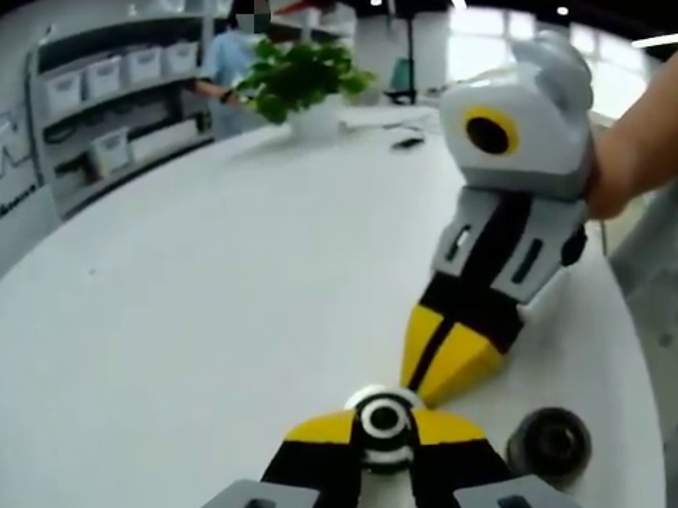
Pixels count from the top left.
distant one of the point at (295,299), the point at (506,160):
point at (295,299)
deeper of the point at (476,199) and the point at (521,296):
point at (476,199)
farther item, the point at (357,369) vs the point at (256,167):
point at (256,167)
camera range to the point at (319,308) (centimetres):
21.2
